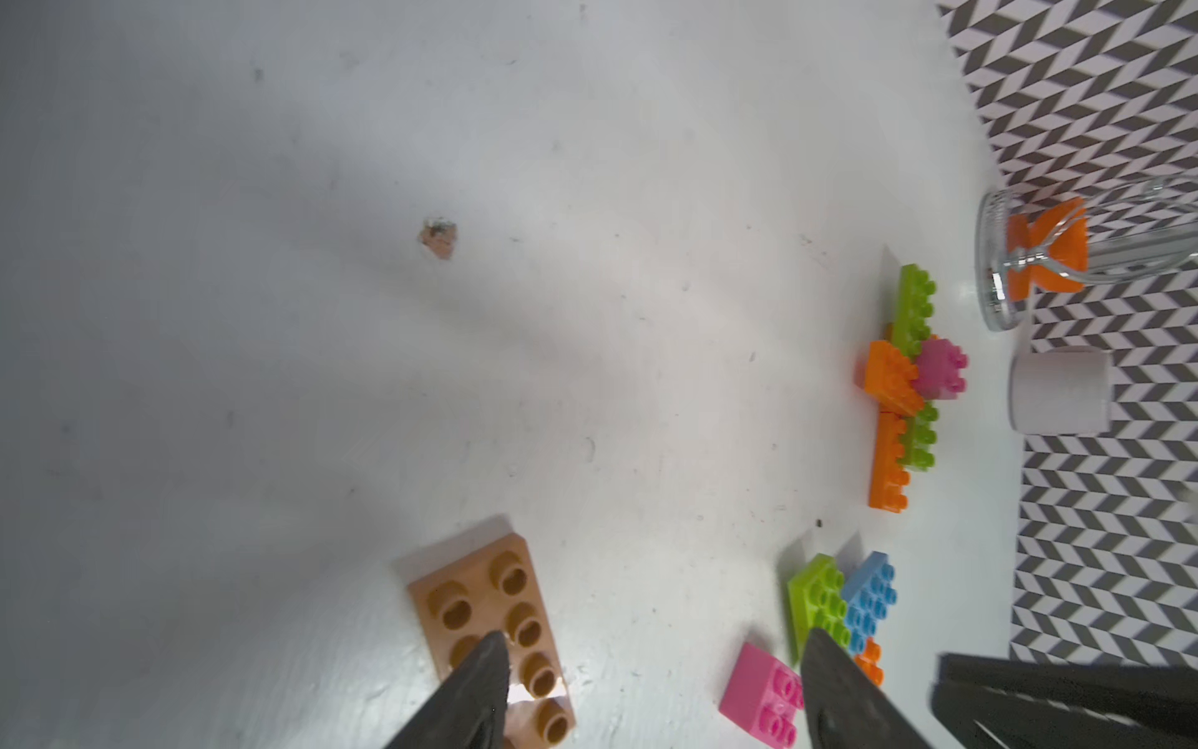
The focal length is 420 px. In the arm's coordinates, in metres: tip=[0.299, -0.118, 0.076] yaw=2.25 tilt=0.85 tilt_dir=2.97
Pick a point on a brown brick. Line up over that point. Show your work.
Brown brick: at (479, 597)
Going straight down, the gripper lands at: (536, 579)
Gap right in the picture ≈ -0.017 m
Gap up in the picture ≈ -0.002 m
Picture right, in the arm's axes = (cos(yaw), sin(yaw)) = (cos(2.25), sin(2.25)) = (-0.628, 0.778)
Picture up, in the arm's axes = (-sin(yaw), cos(yaw)) = (-0.778, -0.628)
Move = gap right × picture right + gap up × picture up = -0.017 × (-0.628, 0.778) + (-0.002) × (-0.778, -0.628) = (0.012, -0.012) m
Target = tip + move = (0.299, -0.118) + (0.012, -0.012) = (0.311, -0.130) m
Length of the move = √(0.012² + (-0.012)²) = 0.017 m
Lined up to begin with (within 0.02 m)? 0.017 < 0.02, so yes
